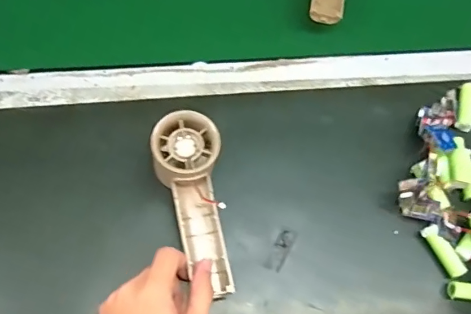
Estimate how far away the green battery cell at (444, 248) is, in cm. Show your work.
Edge pixels: (427, 226), (461, 277)
Physical size ≈ 5.7 cm
Size in the image = √((461 - 427)² + (277 - 226)²) = 61 px
Focal length ≈ 450 px
Distance = focal length × physical size / size in the image = 450 × 5.7 / 61 = 42.0 cm
